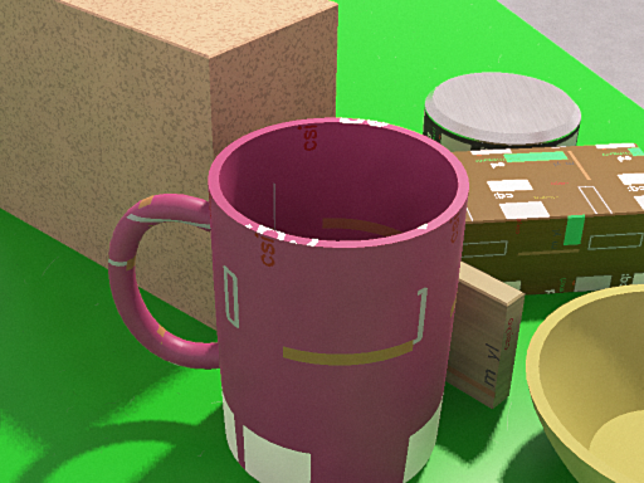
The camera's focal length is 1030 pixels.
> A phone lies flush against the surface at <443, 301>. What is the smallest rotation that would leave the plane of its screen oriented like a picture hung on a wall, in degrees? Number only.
1
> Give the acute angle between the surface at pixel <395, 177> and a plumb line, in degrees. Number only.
0
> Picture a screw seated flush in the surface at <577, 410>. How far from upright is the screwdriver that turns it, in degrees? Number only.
55
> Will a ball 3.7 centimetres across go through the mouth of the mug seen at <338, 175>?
yes
